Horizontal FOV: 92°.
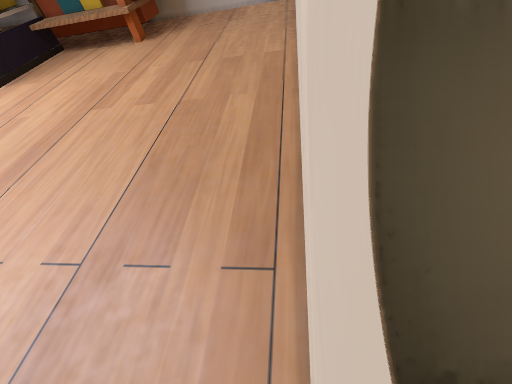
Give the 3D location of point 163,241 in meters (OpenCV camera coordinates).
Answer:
(-0.250, 0.134, 0.673)

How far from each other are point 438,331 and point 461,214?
8.4 cm

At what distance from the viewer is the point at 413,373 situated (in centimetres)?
20.2

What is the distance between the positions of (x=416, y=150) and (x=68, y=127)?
1520mm

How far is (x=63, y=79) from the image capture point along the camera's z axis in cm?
178.3

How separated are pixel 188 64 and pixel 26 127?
0.955 metres

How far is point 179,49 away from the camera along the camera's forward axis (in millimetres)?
1836

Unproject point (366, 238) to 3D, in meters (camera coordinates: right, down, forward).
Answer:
(0.009, 0.004, 0.019)

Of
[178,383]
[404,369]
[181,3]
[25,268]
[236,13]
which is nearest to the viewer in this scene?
[404,369]

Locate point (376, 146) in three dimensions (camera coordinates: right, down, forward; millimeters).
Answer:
(135, -51, 280)

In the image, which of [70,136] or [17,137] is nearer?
[70,136]

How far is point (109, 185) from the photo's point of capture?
0.875 m

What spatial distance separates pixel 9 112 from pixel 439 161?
2.151m

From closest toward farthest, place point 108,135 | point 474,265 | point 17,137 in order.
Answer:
point 474,265
point 108,135
point 17,137

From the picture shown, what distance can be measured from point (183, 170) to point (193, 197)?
14.7cm

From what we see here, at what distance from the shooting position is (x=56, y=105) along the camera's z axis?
1.465 m

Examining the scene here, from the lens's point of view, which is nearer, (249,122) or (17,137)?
(249,122)

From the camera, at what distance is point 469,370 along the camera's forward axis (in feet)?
0.434

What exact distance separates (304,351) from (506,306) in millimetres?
425

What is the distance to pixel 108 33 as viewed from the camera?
2611 millimetres

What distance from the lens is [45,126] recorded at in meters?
1.290

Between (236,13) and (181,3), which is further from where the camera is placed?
(181,3)

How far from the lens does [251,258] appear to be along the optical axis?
0.598m
